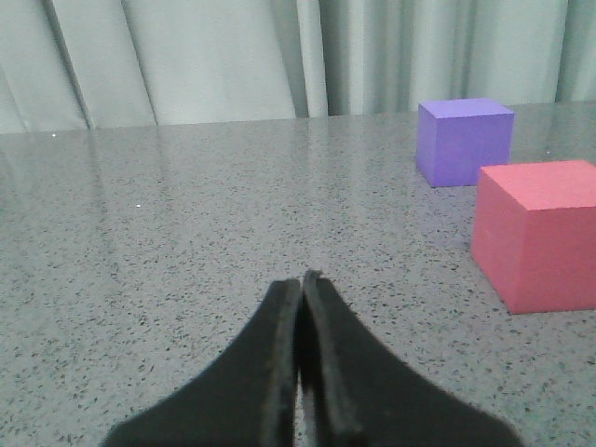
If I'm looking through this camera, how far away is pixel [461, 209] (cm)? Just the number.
34.4
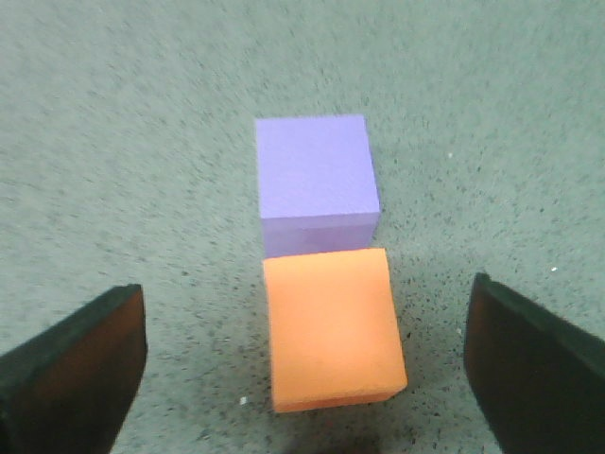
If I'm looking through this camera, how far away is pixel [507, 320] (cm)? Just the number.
8.6
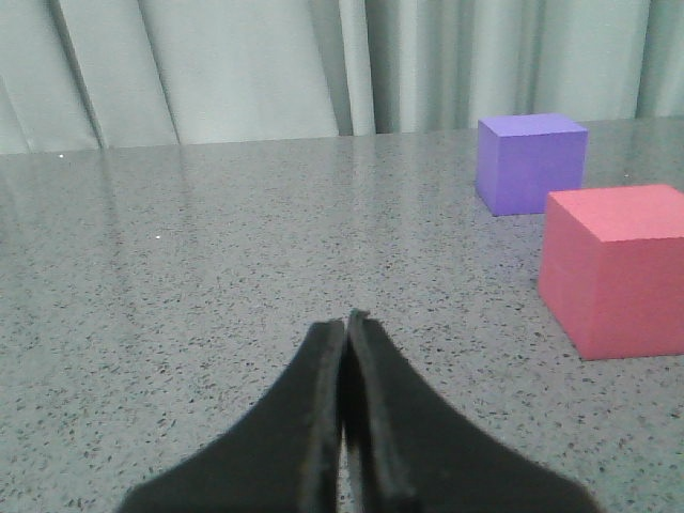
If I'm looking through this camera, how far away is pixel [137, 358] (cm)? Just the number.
25.5
